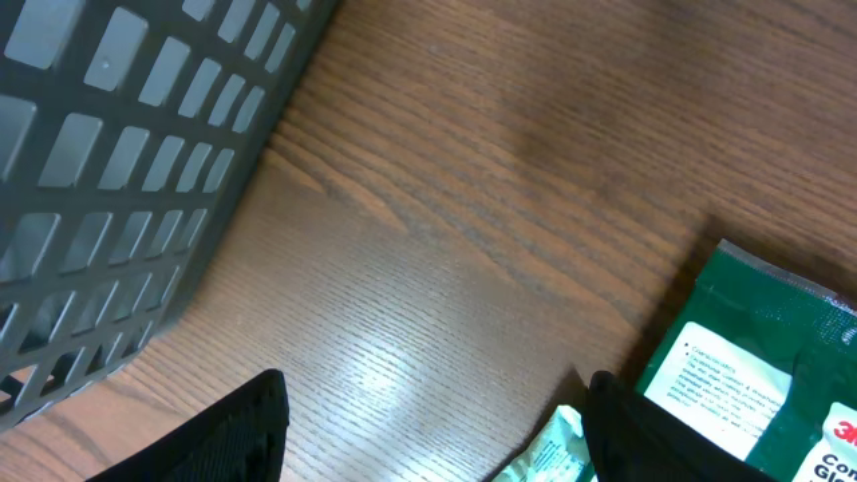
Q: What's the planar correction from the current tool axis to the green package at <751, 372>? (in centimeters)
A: 15.5 centimeters right / 7.6 centimeters down.
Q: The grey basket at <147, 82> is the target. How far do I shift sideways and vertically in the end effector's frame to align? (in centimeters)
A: 10.2 centimeters left / 5.5 centimeters up.
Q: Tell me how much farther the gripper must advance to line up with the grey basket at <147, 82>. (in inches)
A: About 3.7 inches.
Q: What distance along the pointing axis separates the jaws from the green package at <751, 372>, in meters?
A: About 0.088 meters.
